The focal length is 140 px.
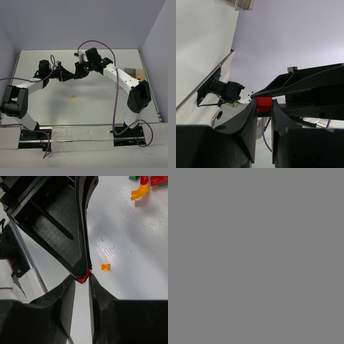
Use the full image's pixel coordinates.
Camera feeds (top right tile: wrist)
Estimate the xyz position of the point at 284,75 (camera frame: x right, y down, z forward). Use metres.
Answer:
(0.036, -0.013, 0.205)

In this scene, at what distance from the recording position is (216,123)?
117.1cm

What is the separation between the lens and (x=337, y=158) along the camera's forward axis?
2.9 cm

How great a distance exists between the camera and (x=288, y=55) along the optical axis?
0.761m

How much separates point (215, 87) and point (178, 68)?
0.252 m

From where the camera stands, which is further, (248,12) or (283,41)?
(283,41)

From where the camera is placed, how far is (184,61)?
35.7cm

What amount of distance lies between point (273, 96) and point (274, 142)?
0.343 ft

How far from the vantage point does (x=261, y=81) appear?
89.3cm

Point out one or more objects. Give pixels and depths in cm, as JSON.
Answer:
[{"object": "red lego", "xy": [263, 104], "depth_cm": 13.4}]

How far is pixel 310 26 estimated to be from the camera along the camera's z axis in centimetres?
65.5

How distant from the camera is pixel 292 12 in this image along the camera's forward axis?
636 mm

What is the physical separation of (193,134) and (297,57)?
77.3 centimetres

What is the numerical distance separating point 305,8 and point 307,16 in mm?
37

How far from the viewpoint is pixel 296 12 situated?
633 millimetres

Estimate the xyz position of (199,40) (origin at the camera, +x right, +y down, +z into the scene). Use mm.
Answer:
(-167, -119, 390)

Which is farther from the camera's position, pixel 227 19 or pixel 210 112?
pixel 210 112

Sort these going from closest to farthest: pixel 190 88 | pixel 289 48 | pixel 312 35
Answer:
pixel 190 88 → pixel 312 35 → pixel 289 48
